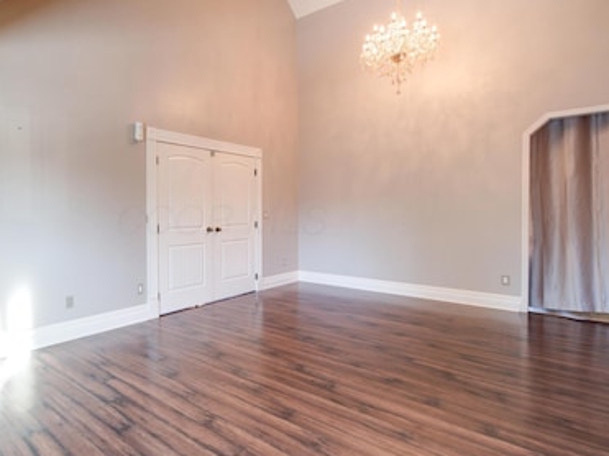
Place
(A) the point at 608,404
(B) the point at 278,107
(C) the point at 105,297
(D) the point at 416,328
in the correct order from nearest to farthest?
(A) the point at 608,404 < (C) the point at 105,297 < (D) the point at 416,328 < (B) the point at 278,107

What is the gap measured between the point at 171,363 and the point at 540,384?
269 centimetres

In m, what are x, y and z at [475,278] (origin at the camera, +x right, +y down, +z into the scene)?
(2.04, 0.63, 5.52)

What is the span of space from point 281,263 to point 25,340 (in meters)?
4.02

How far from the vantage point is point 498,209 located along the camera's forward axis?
536 centimetres

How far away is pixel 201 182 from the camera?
4.84 meters

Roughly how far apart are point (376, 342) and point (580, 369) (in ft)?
4.77

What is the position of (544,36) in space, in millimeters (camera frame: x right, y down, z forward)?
(2589, -2186, 5035)

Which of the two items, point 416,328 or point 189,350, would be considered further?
point 416,328

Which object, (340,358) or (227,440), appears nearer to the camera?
(227,440)

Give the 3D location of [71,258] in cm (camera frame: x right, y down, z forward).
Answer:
(-230, 30, 337)

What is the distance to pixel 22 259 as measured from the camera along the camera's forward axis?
2982 mm

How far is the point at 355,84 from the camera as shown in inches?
243

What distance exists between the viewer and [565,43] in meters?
4.96

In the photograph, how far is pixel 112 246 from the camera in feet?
12.3

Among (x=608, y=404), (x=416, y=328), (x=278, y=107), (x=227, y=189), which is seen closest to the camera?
(x=608, y=404)

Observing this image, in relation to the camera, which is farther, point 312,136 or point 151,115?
point 312,136

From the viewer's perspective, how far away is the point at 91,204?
3511 millimetres

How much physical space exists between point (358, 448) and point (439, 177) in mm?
4218

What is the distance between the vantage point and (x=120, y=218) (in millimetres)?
3801

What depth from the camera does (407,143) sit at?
5.84m

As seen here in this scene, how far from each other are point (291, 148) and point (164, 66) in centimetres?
279

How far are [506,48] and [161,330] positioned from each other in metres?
5.21
